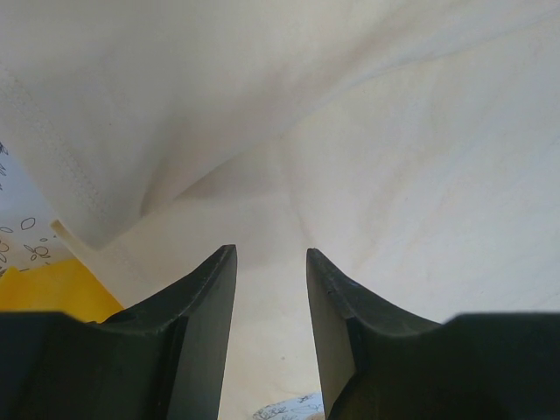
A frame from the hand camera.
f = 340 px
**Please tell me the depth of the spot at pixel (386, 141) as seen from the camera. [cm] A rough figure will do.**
17 cm

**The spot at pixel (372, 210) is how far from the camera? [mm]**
192 mm

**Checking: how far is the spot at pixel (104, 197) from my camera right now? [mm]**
149 mm

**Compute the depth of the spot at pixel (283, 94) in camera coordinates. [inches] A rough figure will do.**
6 in

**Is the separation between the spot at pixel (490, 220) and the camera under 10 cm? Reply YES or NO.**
NO

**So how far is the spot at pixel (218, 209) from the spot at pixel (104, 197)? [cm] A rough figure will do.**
6 cm

